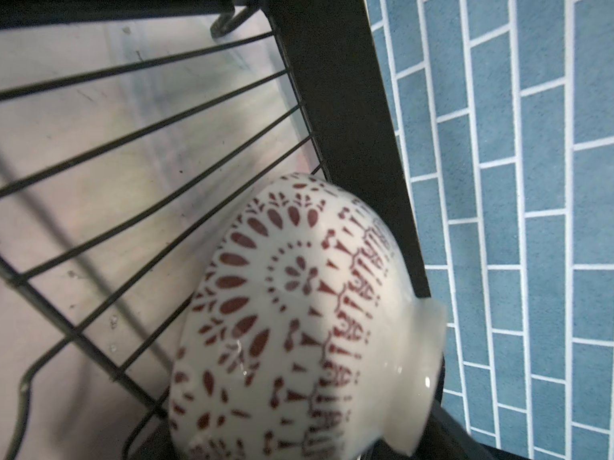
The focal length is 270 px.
To aim at the patterned bowl at (307,370), where should the TCP go, across and up or down (cm)?
0.2 centimetres right, then 4.0 centimetres up.

how far is the dish rack at (320,32) off the gripper centerline, left or right (cm)?
1.2 centimetres right.

How far does the arm still need to advance before the fingertips are even with the dish rack at (320,32) (cm)?
Approximately 11.2 centimetres.

wrist view, how much up or down to line the jaws with the dish rack at (320,32) (cm)?
11.9 centimetres up.

What is the depth value of the patterned bowl at (307,370) (cm)?
Approximately 5.8 centimetres.

